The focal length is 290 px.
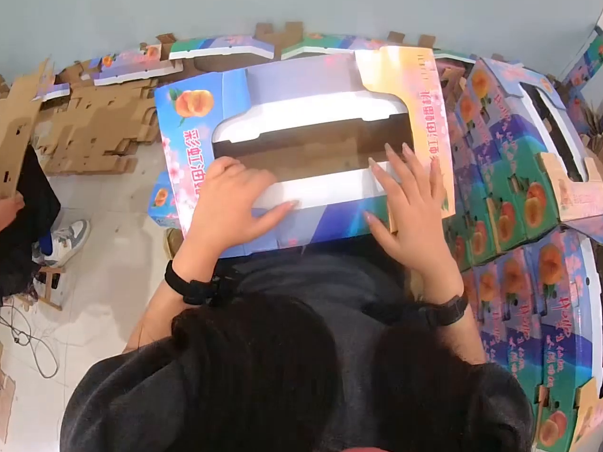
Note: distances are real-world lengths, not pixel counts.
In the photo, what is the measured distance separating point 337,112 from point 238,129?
0.129 metres

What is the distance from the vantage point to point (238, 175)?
0.349 m

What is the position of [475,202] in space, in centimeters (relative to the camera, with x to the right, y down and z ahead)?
(41.9, -4.9, 60.4)

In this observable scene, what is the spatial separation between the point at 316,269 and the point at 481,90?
0.530m

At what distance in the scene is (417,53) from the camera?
32.4 centimetres

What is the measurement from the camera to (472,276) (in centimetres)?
61.1

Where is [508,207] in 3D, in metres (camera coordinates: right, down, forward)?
(0.426, -0.029, 0.482)

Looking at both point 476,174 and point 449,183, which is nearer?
point 449,183

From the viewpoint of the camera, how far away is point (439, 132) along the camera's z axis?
36.2 cm

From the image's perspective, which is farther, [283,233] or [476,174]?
[476,174]

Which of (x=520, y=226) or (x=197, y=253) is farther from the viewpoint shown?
(x=520, y=226)

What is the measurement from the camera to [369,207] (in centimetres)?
39.0

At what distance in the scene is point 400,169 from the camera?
0.351 metres

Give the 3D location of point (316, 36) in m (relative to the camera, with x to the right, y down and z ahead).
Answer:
(0.085, -0.849, 1.105)

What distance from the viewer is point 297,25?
104.1 centimetres

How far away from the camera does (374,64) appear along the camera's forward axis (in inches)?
12.60

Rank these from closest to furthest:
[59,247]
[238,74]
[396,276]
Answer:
[238,74] → [396,276] → [59,247]

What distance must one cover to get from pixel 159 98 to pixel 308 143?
0.234 metres

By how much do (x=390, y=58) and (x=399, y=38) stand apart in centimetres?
100.7

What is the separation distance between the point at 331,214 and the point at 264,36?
107.5 centimetres

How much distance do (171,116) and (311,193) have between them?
0.687 ft

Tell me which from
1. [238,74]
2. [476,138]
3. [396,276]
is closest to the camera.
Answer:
[238,74]

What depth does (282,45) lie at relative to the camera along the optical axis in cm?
110.0
